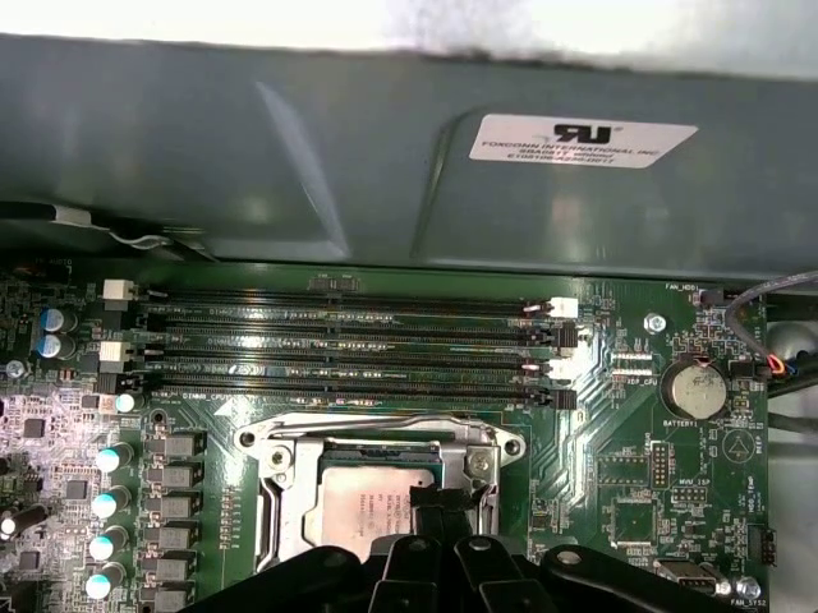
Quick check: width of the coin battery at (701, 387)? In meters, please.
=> Approx. 0.023 meters.
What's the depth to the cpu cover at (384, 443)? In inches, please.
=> Approx. 6.8 inches.
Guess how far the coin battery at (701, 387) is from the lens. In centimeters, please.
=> Approx. 17.9 centimeters.
